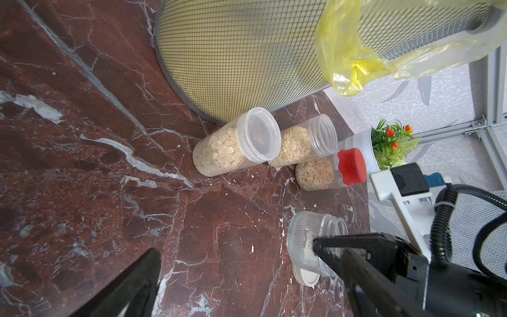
> To grasp the jar seen at (243, 144), what opening width is needed (inches)? Format: JSON
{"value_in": 2}
> Need depth of the jar seen at (243, 144) from the camera. Answer in inches. Format: JSON
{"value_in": 7}
